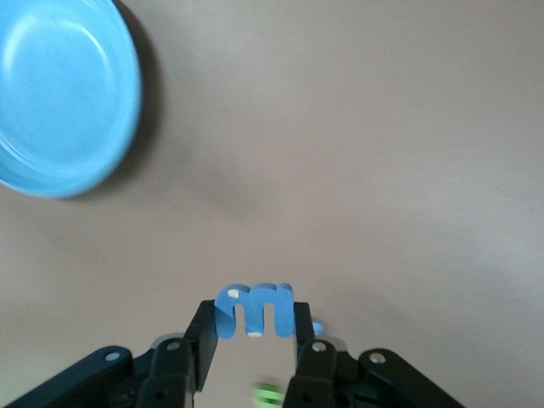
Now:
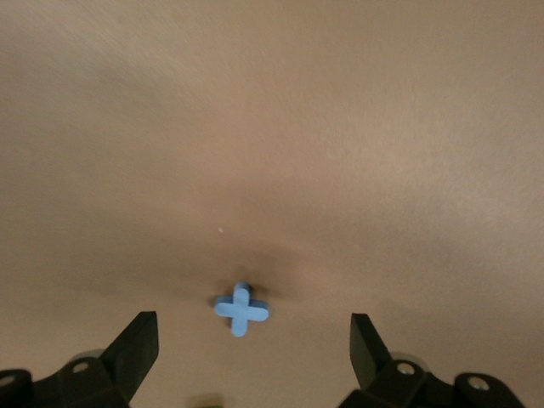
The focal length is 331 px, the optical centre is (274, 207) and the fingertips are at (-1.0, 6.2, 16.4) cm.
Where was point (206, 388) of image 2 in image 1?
[269, 370]
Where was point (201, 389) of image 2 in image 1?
[266, 369]
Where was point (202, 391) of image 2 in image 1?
[266, 371]
